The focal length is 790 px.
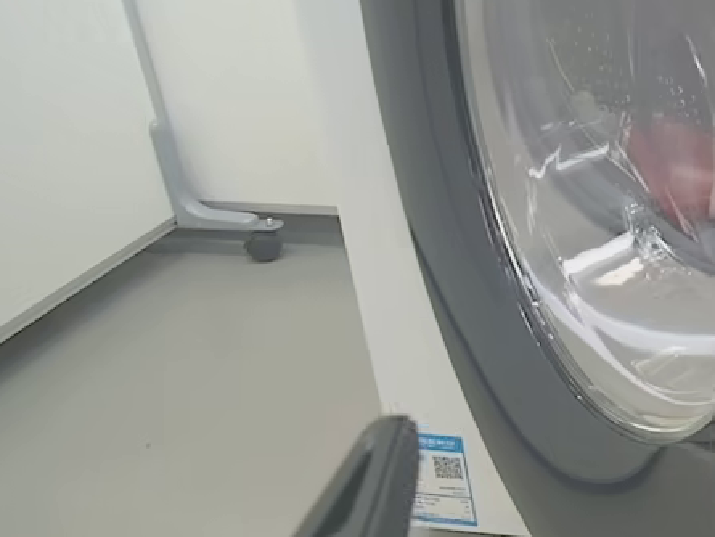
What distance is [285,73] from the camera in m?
1.266

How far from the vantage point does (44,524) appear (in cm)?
86.0

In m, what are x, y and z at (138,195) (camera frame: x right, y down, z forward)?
(-0.318, -0.107, 1.336)

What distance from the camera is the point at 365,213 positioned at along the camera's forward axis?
0.593 m

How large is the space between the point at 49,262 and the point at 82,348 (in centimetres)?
12.1

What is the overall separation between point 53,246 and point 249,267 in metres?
0.291

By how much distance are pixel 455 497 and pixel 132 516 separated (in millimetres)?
351

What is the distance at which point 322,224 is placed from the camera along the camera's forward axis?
140.9 cm

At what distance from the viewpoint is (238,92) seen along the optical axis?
1312mm

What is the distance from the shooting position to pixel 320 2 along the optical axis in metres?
0.529

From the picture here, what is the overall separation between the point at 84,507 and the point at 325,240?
2.174ft

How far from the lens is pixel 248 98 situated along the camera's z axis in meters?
1.311

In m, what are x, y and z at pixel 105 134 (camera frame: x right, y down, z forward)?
(-0.347, -0.188, 1.275)

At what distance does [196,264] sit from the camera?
140.6 cm

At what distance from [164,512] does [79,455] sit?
163 mm

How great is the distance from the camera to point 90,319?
127.6cm

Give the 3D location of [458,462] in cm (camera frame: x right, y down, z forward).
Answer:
(8.6, 16.5, 66.2)
